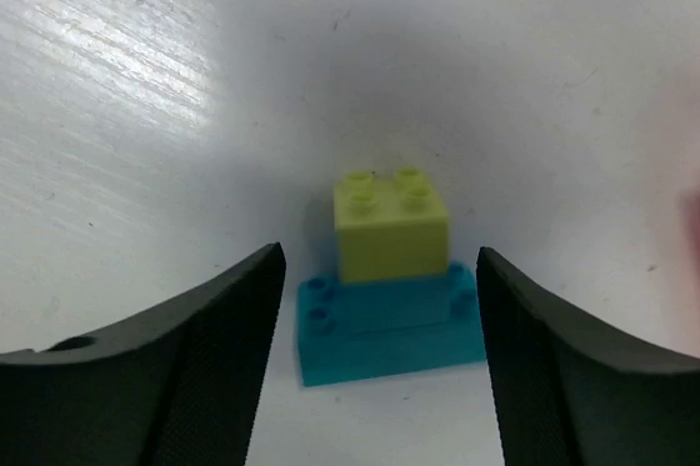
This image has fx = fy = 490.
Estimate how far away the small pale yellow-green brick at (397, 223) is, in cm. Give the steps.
Actual span: about 3.1 cm
Opposite edges: (336, 228), (447, 220)
Apparent span = sqrt((447 - 336)^2 + (228 - 220)^2) = 111 px
Distance = focal length * actual span / apparent span = 490 * 3.1 / 111 = 13.7 cm
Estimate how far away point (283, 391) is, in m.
0.196
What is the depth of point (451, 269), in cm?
15.1
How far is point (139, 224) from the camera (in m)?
0.157
